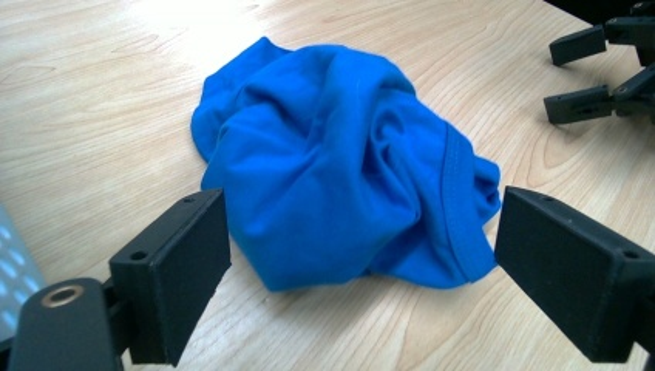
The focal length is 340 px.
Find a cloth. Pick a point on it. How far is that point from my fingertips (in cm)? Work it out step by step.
Where the fingertips would meet: at (356, 207), depth ≈ 11.4 cm
Cloth: at (340, 169), depth ≈ 12.4 cm
Forward = object depth - fingertip depth = 12.4 - 11.4 = 1.0 cm
Right of the fingertips ≈ -0.5 cm
Down from the fingertips ≈ -1.4 cm
Distance = √(forward² + right² + down²) = √(1.0² + (-0.5)² + (-1.4)²) = 1.8 cm
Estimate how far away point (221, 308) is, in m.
0.155
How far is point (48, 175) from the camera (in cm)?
18.1
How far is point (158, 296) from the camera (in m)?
0.062
